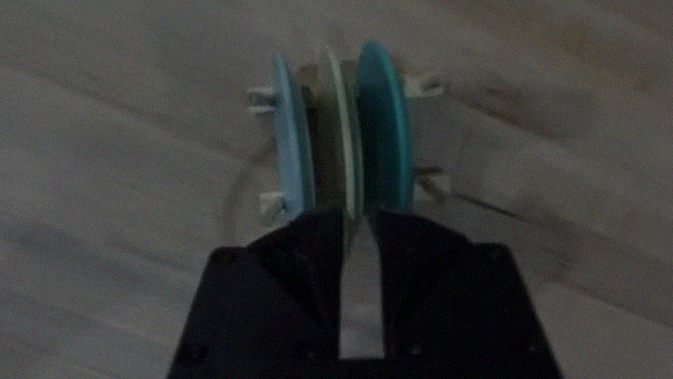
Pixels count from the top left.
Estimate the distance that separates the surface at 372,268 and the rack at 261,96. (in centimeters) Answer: 13.9
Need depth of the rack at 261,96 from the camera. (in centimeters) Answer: 29.8
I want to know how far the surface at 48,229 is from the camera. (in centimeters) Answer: 33.3
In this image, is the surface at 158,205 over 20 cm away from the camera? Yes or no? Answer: Yes.
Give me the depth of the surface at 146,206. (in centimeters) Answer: 33.1
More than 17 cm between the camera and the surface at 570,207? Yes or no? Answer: Yes.
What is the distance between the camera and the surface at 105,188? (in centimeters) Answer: 32.8
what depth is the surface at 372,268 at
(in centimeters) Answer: 33.2
